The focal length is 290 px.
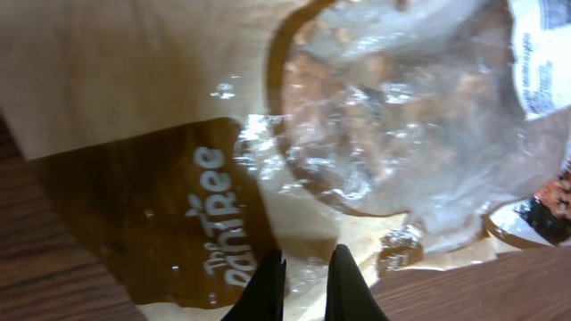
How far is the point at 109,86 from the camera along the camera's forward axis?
0.330ft

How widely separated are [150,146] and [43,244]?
53 mm

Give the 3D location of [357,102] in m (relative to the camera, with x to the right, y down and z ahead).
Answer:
(0.029, -0.024, 0.120)

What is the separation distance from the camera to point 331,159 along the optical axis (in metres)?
0.125

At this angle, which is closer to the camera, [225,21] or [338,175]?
[225,21]

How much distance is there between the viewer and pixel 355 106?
0.121m

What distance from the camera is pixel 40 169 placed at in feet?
0.329

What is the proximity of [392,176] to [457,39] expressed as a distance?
0.063 m

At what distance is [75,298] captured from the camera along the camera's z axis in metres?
0.117

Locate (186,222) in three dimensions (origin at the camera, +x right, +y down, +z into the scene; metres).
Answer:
(-0.041, 0.025, 0.119)

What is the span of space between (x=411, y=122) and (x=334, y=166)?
0.130 ft

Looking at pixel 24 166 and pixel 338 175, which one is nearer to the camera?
pixel 24 166

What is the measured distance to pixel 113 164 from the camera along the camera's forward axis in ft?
0.359

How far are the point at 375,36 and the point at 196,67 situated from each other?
7.0 cm

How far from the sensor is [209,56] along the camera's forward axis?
4.06 inches

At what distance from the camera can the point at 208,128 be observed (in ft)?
0.356

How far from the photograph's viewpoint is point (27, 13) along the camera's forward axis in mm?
81

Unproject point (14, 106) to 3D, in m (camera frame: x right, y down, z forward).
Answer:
(-0.091, -0.018, 0.096)

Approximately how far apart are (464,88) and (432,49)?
0.91 inches

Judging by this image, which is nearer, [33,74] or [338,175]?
[33,74]

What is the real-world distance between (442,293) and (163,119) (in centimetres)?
19.7
